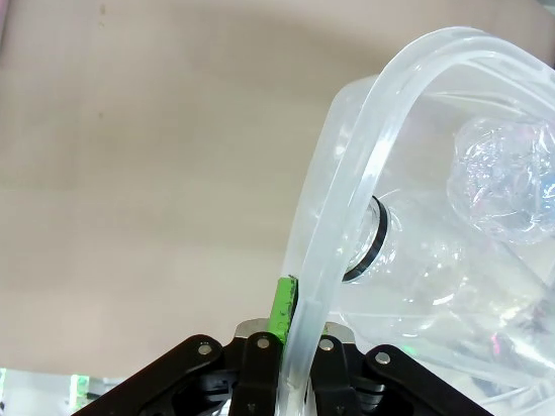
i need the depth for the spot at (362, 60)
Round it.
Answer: Roughly 33 centimetres from the viewpoint.
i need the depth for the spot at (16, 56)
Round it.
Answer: Roughly 24 centimetres from the viewpoint.
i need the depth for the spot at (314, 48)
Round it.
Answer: Roughly 31 centimetres from the viewpoint.
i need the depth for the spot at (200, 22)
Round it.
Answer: Roughly 28 centimetres from the viewpoint.
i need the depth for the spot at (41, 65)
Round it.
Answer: Roughly 25 centimetres from the viewpoint.
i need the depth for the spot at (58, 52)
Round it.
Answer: Roughly 25 centimetres from the viewpoint.
